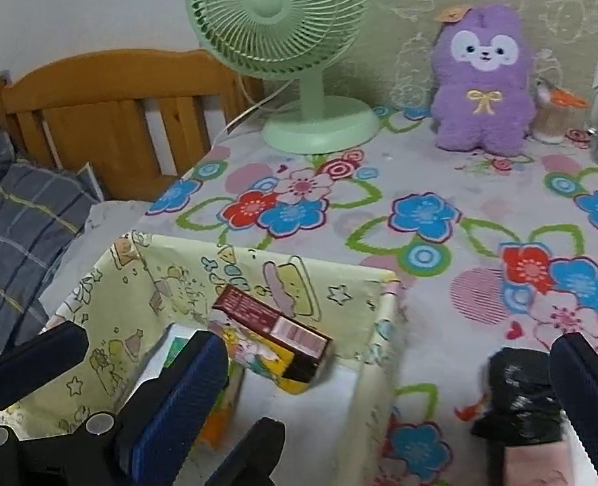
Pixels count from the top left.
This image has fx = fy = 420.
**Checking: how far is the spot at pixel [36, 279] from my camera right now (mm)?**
752

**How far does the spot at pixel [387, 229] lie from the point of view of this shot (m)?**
0.404

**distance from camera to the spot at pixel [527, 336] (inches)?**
11.0

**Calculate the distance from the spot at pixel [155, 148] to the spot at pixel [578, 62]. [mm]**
858

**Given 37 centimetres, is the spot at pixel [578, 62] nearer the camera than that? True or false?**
false

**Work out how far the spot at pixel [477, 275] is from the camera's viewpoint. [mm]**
336

